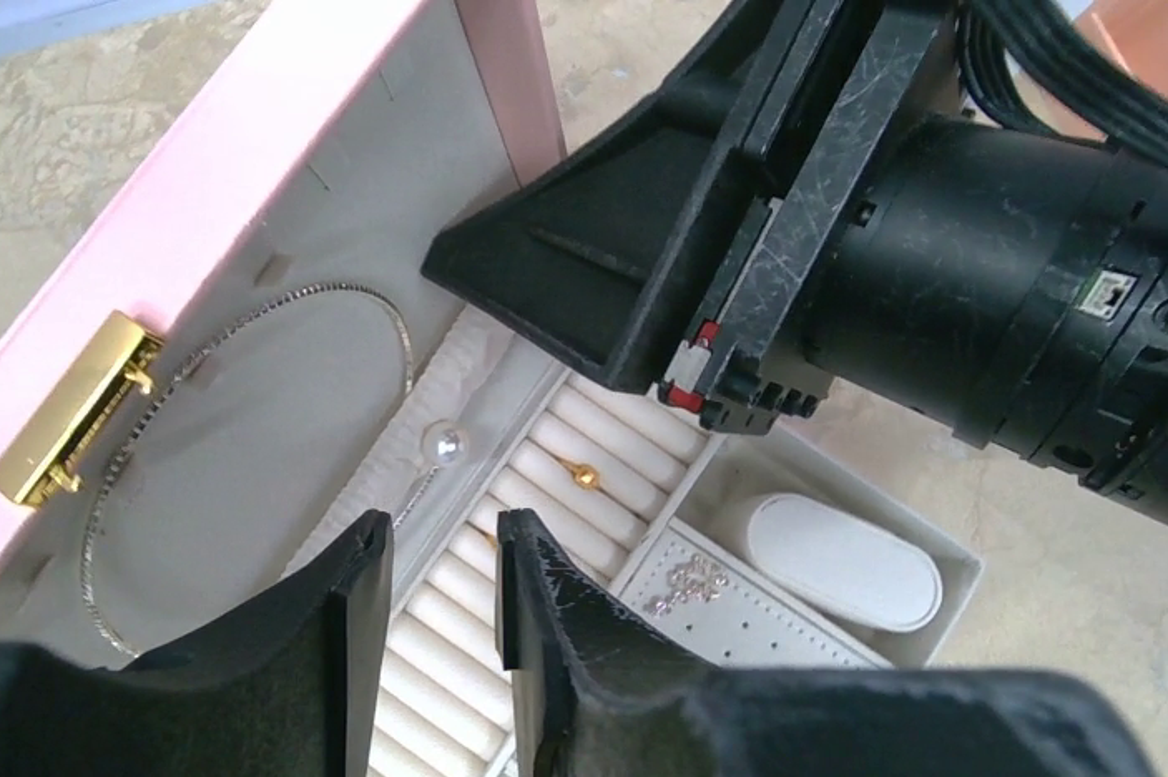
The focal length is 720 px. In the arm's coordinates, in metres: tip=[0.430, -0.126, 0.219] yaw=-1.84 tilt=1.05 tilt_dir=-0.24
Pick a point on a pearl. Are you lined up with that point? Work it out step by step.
Pearl: pixel (442, 439)
Where the gripper would land, going straight down: (485, 544)
Gap right in the picture ≈ -0.016 m
Gap up in the picture ≈ 0.038 m
Picture right, in the arm's axes = (cos(yaw), sin(yaw)) = (cos(-1.84), sin(-1.84)) = (-0.266, -0.964)
Picture up, in the arm's axes = (-sin(yaw), cos(yaw)) = (0.964, -0.266)
Move = gap right * picture right + gap up * picture up = -0.016 * (-0.266, -0.964) + 0.038 * (0.964, -0.266) = (0.041, 0.005) m
Target = tip + move = (0.430, -0.126) + (0.041, 0.005) = (0.471, -0.121) m
Distance to move = sqrt(0.041^2 + 0.005^2) = 0.041 m
Lined up (within 0.02 m)? 0.041 >= 0.02, so no
